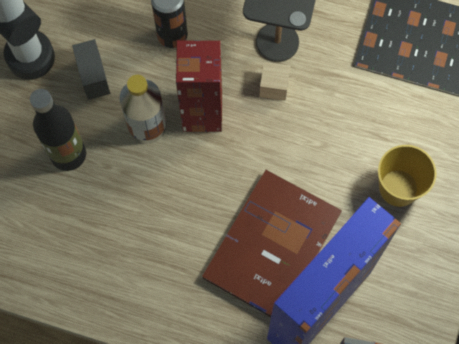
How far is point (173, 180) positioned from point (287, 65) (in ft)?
0.876

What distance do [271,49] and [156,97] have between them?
0.259 m

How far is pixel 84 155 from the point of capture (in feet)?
5.011

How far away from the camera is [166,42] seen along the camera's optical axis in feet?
5.185

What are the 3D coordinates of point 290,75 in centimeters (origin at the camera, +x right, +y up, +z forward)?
(10.4, 16.4, 158.4)

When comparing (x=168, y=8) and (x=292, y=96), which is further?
(x=292, y=96)

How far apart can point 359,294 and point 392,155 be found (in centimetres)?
22.5

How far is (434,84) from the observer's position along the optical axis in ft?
5.141

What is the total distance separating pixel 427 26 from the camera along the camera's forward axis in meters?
1.602

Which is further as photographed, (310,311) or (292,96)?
(292,96)

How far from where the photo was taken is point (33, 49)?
153.0 centimetres

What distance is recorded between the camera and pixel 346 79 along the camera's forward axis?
1.581m

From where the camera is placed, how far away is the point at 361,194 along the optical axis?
151.5 centimetres

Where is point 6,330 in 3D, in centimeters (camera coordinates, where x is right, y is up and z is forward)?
(-53.9, -38.3, 225.9)

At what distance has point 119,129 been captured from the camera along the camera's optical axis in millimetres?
1555

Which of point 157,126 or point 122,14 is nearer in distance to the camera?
point 157,126

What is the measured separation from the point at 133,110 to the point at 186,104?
3.21 inches
